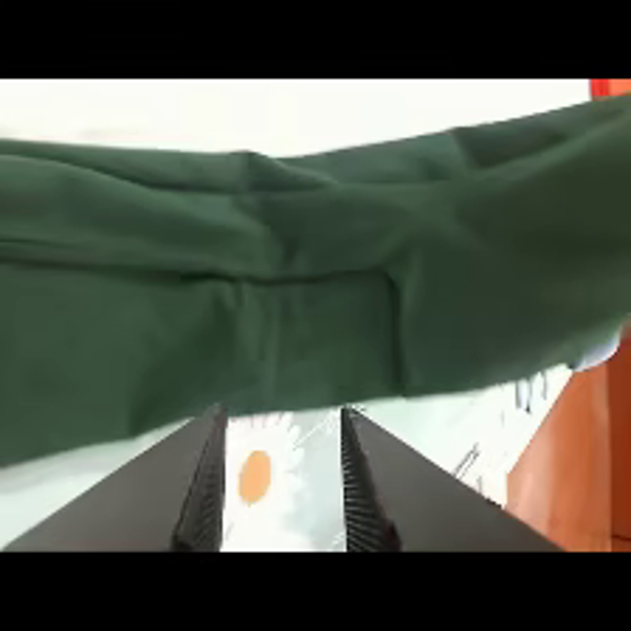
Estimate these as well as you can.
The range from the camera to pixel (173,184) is 40.2 centimeters.
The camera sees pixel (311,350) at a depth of 50.3 centimeters.
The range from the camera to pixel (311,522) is 54.0 centimeters.
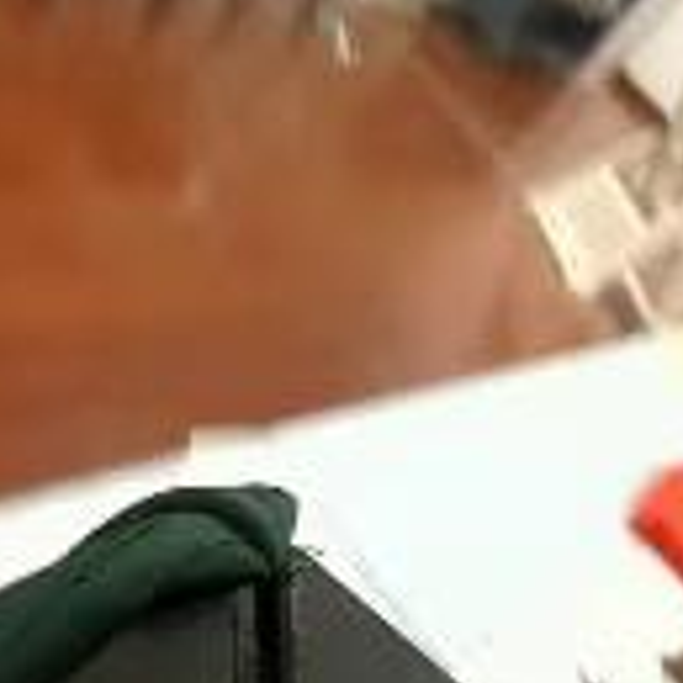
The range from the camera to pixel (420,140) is 402.1 centimeters.
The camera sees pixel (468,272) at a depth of 360.4 centimeters.
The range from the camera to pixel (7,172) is 248.8 centimeters.
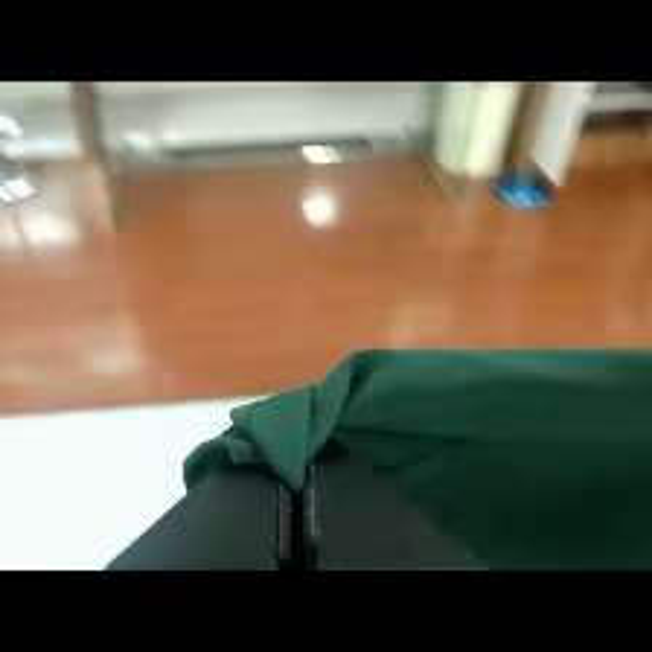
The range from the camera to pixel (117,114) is 136.0 centimeters.
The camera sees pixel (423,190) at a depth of 131.2 centimeters.
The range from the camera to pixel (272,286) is 108.9 centimeters.
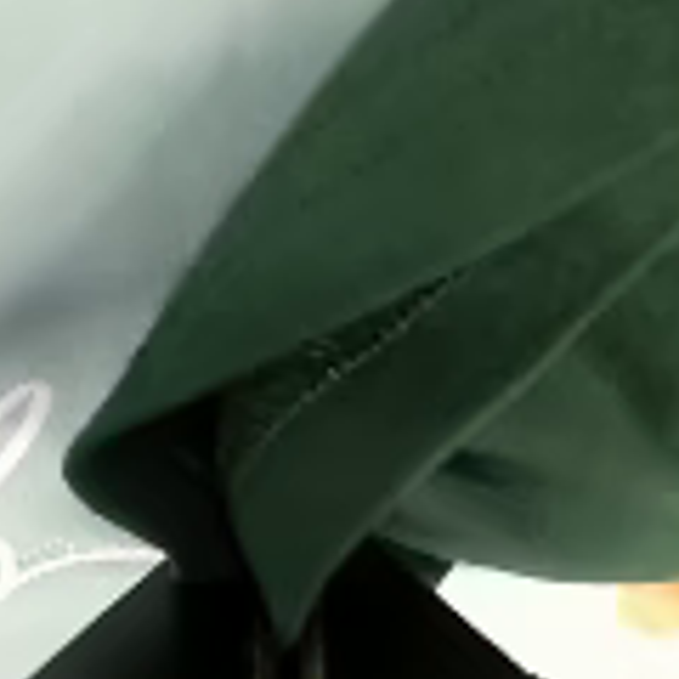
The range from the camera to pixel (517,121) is 14.4 centimeters.
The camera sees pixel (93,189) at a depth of 14.0 centimeters.
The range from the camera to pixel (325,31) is 13.9 centimeters.
